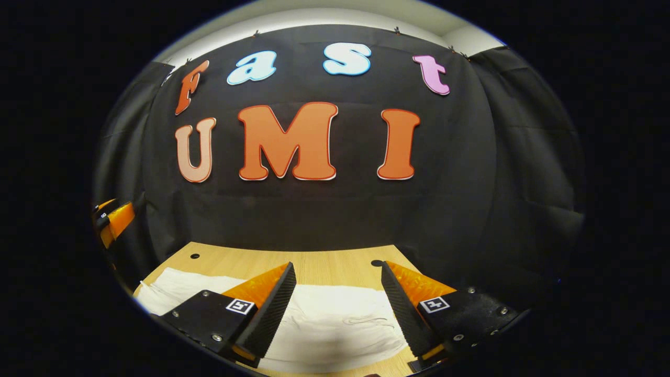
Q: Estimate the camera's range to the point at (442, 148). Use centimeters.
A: Close to 54.0cm.
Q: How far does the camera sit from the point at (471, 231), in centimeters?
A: It's about 66.2cm away.
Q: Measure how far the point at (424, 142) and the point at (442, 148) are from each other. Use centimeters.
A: Just about 8.9cm.
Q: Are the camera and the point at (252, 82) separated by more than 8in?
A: yep
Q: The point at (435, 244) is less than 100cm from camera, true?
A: yep
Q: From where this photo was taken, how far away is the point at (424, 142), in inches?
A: The point at (424, 142) sits about 21.0in away.
